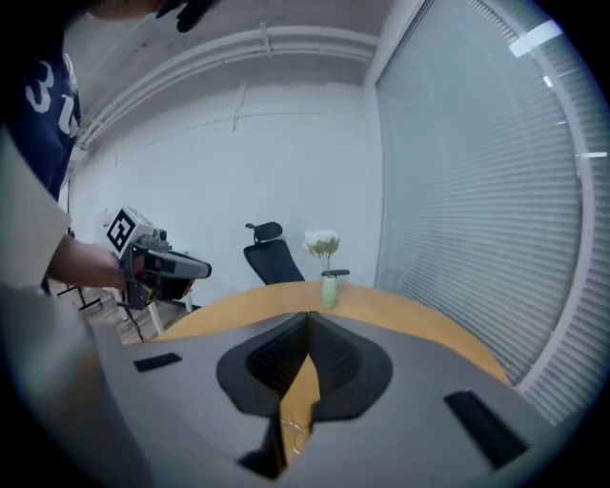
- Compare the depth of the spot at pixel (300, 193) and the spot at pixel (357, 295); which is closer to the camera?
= spot at pixel (357, 295)
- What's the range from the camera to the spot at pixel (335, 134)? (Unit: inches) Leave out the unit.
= 45.6
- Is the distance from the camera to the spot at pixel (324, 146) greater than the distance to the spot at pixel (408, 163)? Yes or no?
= yes
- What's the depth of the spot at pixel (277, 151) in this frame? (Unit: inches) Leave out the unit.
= 46.9
